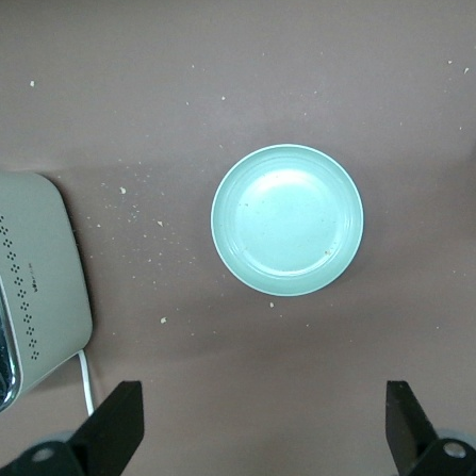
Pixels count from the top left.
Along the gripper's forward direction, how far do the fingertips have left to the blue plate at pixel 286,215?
39.7 cm
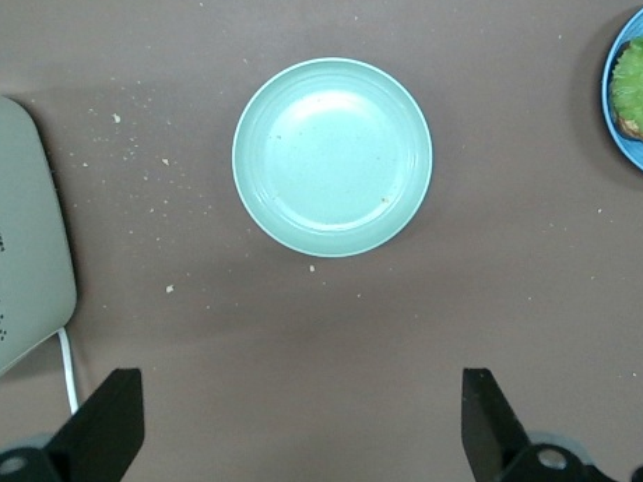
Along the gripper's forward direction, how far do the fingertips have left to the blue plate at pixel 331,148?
39.7 cm
